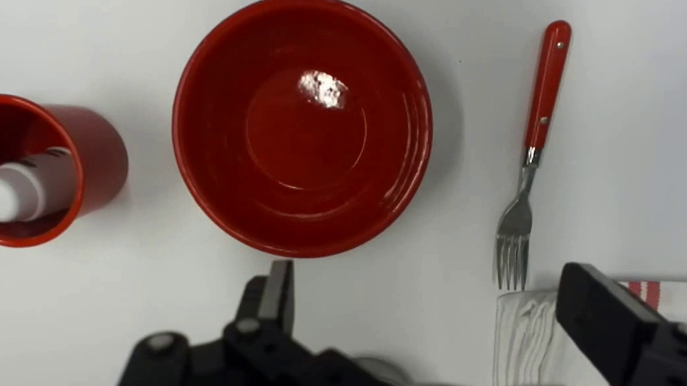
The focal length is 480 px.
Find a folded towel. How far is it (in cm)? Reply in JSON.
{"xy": [527, 329], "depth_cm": 38.3}
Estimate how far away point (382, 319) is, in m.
0.393
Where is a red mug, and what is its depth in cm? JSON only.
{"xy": [98, 153], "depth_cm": 31.8}
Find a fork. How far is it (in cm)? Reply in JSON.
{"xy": [529, 160], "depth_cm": 35.4}
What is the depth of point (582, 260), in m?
0.377
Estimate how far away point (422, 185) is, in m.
0.366
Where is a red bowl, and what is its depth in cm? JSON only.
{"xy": [305, 143], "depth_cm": 35.3}
